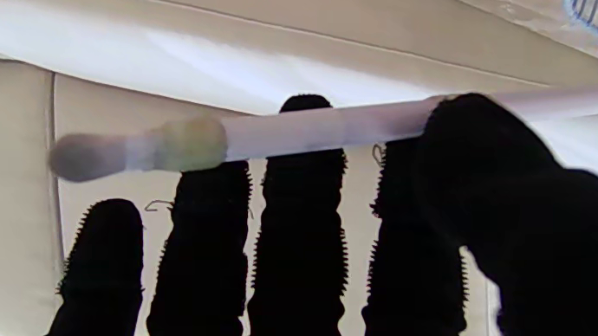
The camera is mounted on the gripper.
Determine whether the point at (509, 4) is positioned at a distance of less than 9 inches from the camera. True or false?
false

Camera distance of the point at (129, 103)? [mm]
The distance between the lens and the point at (129, 103) is 402 millimetres.

